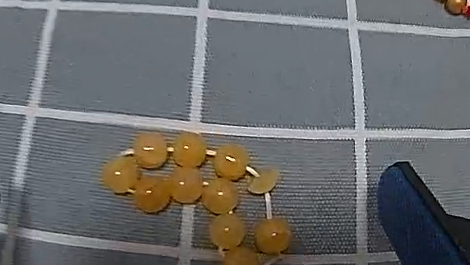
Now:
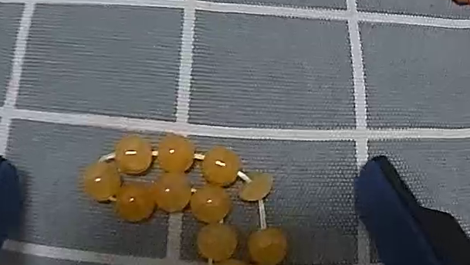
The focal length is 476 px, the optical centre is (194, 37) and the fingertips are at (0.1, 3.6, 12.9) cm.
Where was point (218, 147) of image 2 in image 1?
[229, 144]
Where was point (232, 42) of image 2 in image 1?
[241, 48]
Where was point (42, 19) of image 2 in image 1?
[63, 25]
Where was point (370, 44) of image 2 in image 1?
[369, 51]
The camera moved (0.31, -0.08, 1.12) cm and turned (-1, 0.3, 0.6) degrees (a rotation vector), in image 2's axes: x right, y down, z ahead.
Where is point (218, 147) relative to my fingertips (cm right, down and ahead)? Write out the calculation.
In image 1: (229, 144)
Lens distortion: small
Corrected for the turn = (229, 144) rotated by (1, -0.3, -0.6) degrees = (227, 135)
Shift in y = 135 - 147 = -12 px
Pixels from centre = 135 - 37 = 98 px
Depth = (focal length * move down - pixels from centre * move ahead) / shift = (476 * (-0.08) - 98 * 1.12) / (-12) = (-38.08 - 109.76) / (-12) = -147.84 / (-12) = 12.3 cm
Right of the camera = (x - centre x) * depth / focal length = (218 - 194) * 12.3 / 476 = 0.6 cm
Down from the camera = (y - centre y) * depth / focal length = (147 - 37) * 12.3 / 476 = 2.8 cm
Offset = (right, down, depth) - fingertips = (0.6, 2.8, 12.3) - (0.1, 3.6, 12.9) = (0.5, -0.8, -0.6) cm
Between the fingers? yes
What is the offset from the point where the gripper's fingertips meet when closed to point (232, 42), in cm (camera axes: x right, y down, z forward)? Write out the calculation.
In image 1: (241, 48)
Lens distortion: small
Corrected for the turn = (241, 48) rotated by (1, -0.3, -0.6) degrees = (239, 39)
Shift in x = 239 - 232 = 7 px, too small to triangulate
Estimated depth: about 13.7 cm
Right of the camera = (x - centre x) * depth / focal length = (232 - 194) * 13.7 / 476 = 1.1 cm
Down from the camera = (y - centre y) * depth / focal length = (42 - 37) * 13.7 / 476 = 0.1 cm
Offset = (right, down, depth) - fingertips = (1.1, 0.1, 13.7) - (0.1, 3.6, 12.9) = (1.0, -3.5, 0.8) cm
Between the fingers? no
